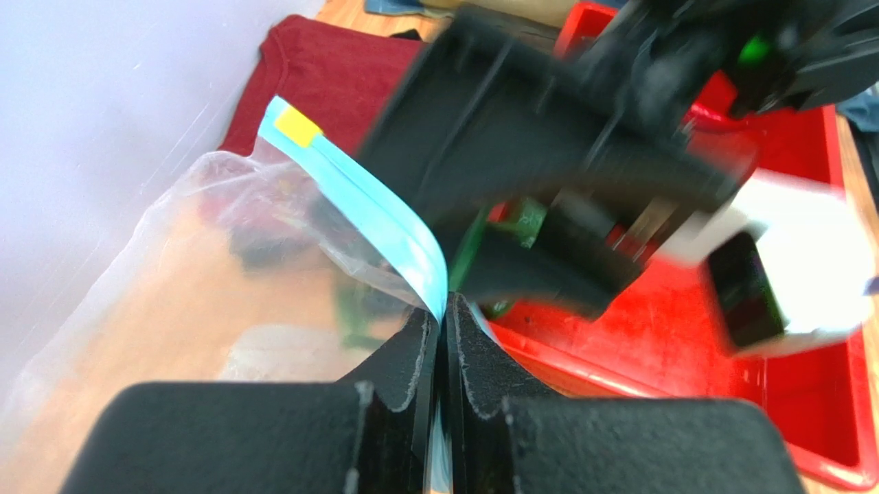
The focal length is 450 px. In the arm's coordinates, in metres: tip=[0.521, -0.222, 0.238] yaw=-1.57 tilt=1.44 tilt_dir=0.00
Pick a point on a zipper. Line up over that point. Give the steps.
Zipper: at (382, 217)
Spot straight below the gripper: (443, 307)
Gap right in the picture ≈ -0.019 m
Gap up in the picture ≈ 0.012 m
Picture right, in the arm's axes = (cos(yaw), sin(yaw)) = (cos(-1.57), sin(-1.57)) = (0.001, -1.000)
Picture up, in the arm's axes = (-sin(yaw), cos(yaw)) = (1.000, 0.001)
Move = gap right * picture right + gap up * picture up = -0.019 * (0.001, -1.000) + 0.012 * (1.000, 0.001) = (0.012, 0.019) m
New position = tip + move = (0.521, -0.222) + (0.012, 0.019) = (0.533, -0.203) m
Length of the move = sqrt(0.012^2 + 0.019^2) = 0.022 m
Already lined up (within 0.02 m)? 0.022 >= 0.02, so no
